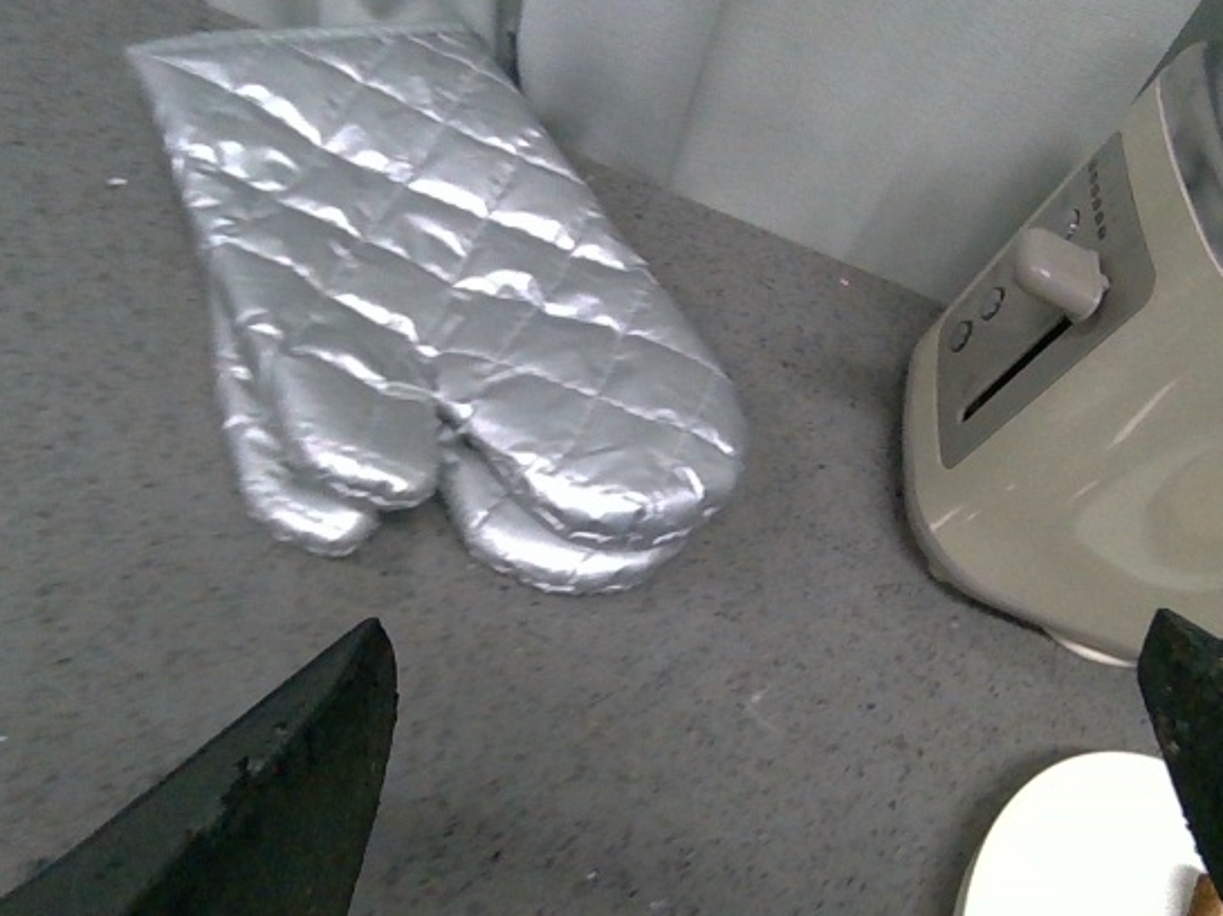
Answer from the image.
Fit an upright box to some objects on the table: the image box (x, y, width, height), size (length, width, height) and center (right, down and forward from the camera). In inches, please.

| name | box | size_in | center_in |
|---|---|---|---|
| silver quilted oven mitt | [130, 29, 615, 561] | [10.1, 6.3, 1.9] | [-2.7, -2.4, 13.7] |

